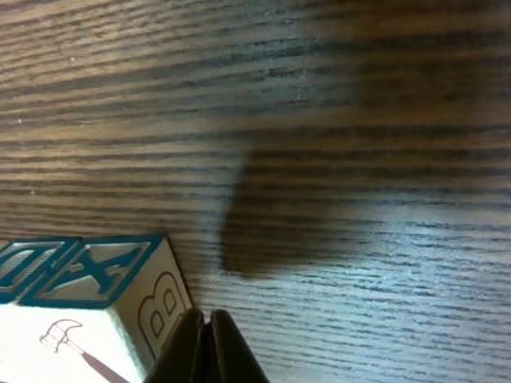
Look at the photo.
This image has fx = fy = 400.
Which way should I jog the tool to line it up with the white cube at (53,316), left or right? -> Left
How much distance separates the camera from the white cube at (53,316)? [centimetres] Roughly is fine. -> Approximately 9 centimeters
